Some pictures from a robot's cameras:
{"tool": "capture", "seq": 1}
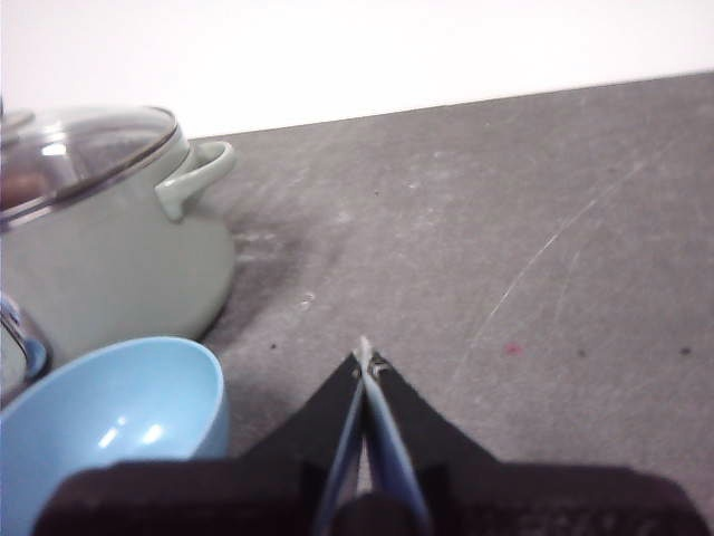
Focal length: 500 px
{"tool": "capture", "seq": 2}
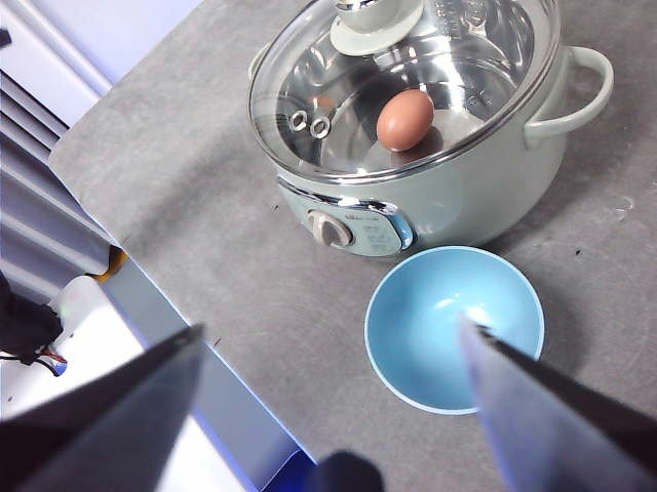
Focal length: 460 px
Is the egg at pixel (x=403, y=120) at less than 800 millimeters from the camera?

yes

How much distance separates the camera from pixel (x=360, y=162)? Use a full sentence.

The camera sees pixel (x=360, y=162) at a depth of 453 millimeters.

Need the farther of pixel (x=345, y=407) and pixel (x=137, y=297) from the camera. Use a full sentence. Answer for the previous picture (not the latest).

From the camera's viewpoint, the farther of pixel (x=345, y=407) and pixel (x=137, y=297) is pixel (x=137, y=297).

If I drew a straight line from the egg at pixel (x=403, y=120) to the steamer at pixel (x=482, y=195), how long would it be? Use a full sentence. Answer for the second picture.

The egg at pixel (x=403, y=120) and the steamer at pixel (x=482, y=195) sit about 106 millimeters from each other.

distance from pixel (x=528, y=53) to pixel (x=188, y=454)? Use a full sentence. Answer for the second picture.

The direct distance between pixel (x=528, y=53) and pixel (x=188, y=454) works out to 427 millimeters.

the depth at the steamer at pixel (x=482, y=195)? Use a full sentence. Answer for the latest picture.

The distance from the camera to the steamer at pixel (x=482, y=195) is 321 millimeters.

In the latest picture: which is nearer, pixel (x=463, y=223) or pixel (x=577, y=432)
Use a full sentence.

Looking at pixel (x=463, y=223) and pixel (x=577, y=432), the camera sits closer to pixel (x=577, y=432).

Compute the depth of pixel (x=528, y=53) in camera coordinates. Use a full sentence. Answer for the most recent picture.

The picture puts pixel (x=528, y=53) at a depth of 326 millimeters.

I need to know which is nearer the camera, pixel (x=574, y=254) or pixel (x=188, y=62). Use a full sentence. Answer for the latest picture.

Measured from the camera, the closer of pixel (x=574, y=254) and pixel (x=188, y=62) is pixel (x=574, y=254).

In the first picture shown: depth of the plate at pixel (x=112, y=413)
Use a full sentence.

The plate at pixel (x=112, y=413) sits 286 millimeters from the camera.

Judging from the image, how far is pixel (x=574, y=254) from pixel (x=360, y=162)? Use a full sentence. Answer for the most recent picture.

Going straight from pixel (x=574, y=254) to pixel (x=360, y=162) covers 205 millimeters.

